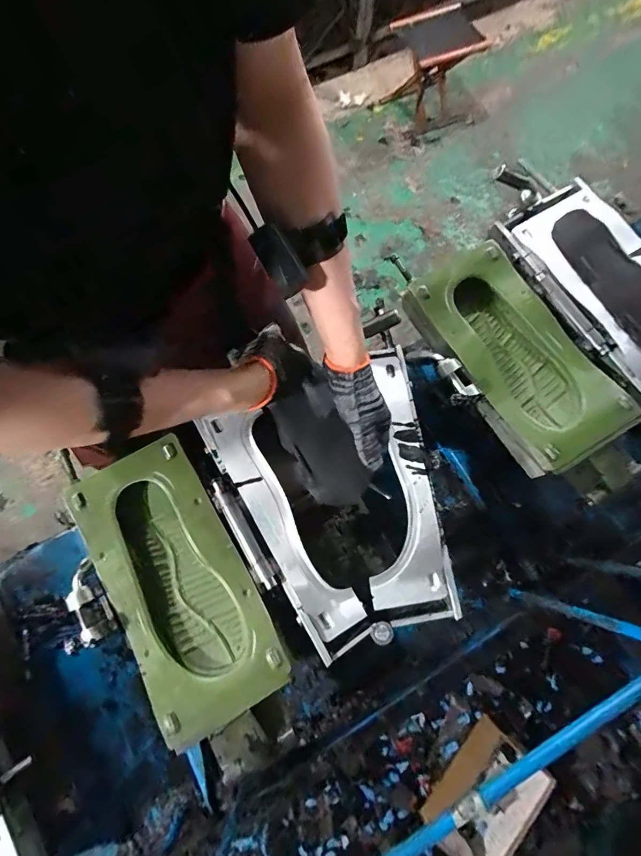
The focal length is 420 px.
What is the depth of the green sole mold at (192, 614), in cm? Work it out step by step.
Endpoints: (120, 461), (235, 720)
Actual size ≈ 37.5 cm
Size in pixels = √((235 - 120)² + (720 - 461)²) = 283 px
Depth = focal length × actual size / size in pixels = 420 × 37.5 / 283 = 55.7 cm
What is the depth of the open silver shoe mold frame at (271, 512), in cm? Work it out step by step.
Endpoints: (232, 413), (329, 665)
Actual size ≈ 38.3 cm
Size in pixels = √((329 - 232)² + (665 - 413)²) = 270 px
Depth = focal length × actual size / size in pixels = 420 × 38.3 / 270 = 59.6 cm
